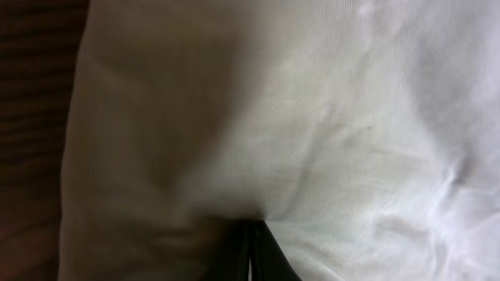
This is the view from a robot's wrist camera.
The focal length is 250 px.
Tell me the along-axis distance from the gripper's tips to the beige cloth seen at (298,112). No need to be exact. 1 centimetre
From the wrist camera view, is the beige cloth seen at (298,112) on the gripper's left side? No
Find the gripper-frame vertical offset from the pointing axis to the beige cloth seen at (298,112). Up: 0.044 m
